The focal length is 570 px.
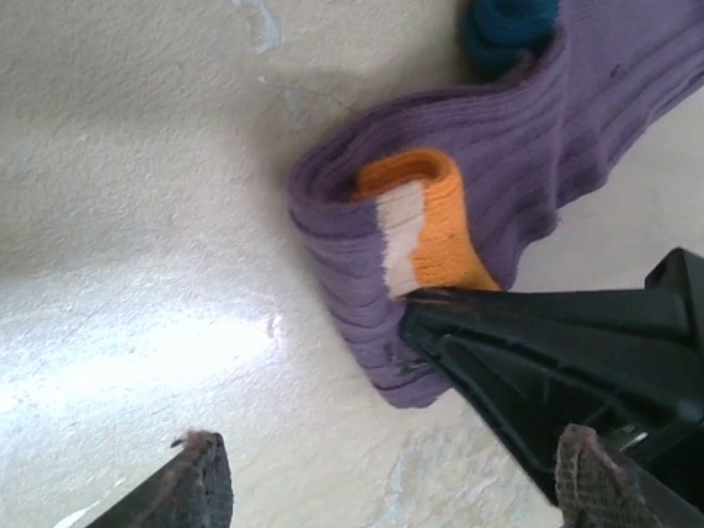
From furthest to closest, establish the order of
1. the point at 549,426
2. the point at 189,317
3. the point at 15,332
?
the point at 549,426, the point at 189,317, the point at 15,332

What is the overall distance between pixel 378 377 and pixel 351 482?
4.6 centimetres

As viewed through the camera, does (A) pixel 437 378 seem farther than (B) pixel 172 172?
Yes

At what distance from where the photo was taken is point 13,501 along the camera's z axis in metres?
0.133

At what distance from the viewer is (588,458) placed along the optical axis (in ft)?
0.249

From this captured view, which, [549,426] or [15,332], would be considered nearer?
[15,332]

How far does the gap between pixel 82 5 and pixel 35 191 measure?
1.51 inches

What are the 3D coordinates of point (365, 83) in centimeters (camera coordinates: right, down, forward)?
(0.4, -5.0, 15.8)

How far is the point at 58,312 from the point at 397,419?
0.123m

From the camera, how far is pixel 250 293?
15.5cm

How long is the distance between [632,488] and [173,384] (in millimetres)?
116

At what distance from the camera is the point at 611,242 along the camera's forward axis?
0.881 feet

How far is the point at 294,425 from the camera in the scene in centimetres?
17.8

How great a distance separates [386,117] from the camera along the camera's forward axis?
0.474 feet

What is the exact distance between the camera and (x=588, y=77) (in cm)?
19.8

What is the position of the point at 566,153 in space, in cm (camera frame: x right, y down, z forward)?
(7.8, -4.0, 20.2)

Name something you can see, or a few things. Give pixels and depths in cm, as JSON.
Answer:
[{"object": "table", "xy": [101, 136], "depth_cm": 12.3}, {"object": "purple sock", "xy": [579, 108], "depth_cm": 20.0}]

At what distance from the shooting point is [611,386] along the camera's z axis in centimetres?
14.3
